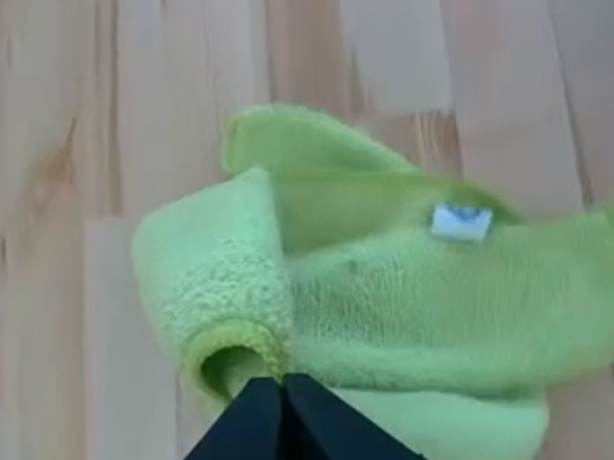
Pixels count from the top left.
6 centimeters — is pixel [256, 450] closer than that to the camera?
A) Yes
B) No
B
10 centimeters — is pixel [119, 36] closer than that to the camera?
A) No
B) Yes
A
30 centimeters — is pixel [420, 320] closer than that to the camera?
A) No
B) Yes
B
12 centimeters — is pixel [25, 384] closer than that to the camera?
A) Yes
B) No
B
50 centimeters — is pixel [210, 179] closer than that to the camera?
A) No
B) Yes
B
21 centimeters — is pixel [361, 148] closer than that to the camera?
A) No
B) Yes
A
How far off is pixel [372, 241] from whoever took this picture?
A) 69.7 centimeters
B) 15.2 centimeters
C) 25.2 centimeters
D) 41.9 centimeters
C
